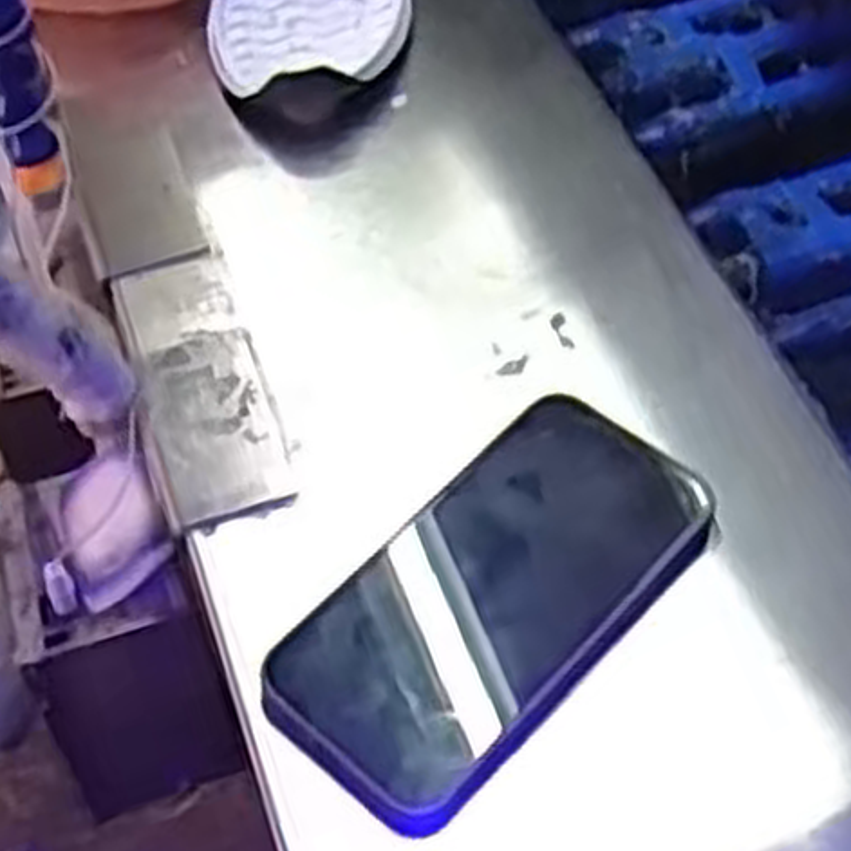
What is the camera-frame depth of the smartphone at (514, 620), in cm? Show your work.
Edges: (641, 438), (324, 773)
Physical size across the line of sight ≈ 15.8 cm
Size in pixels = √((641 - 324)² + (773 - 438)²) = 461 px
Focal length ≈ 1440 px
Depth = focal length × physical size / size in pixels = 1440 × 15.8 / 461 = 49.4 cm
